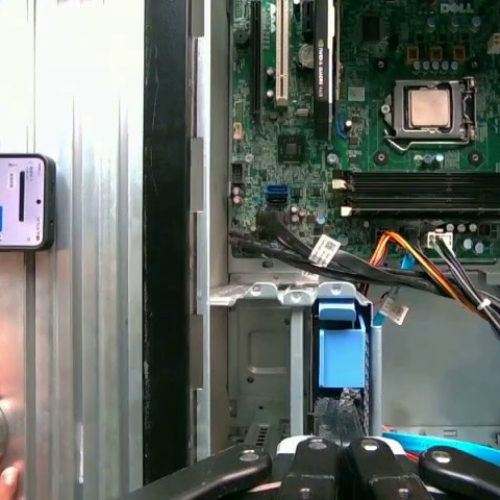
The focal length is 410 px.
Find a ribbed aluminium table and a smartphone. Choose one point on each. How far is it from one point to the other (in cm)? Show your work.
Ribbed aluminium table: pixel (93, 345), depth ~ 34.5 cm
Smartphone: pixel (14, 201), depth ~ 33.4 cm
Offset across the image ~ 13.4 cm
Depth offset = 34.5 - 33.4 = 1.1 cm
Distance = sqrt(offset across the image**2 + depth offset**2) = sqrt(13.4**2 + 1.1**2) = 13.4 cm
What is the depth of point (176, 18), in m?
0.171
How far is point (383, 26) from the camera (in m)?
0.328
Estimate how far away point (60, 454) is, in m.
0.347
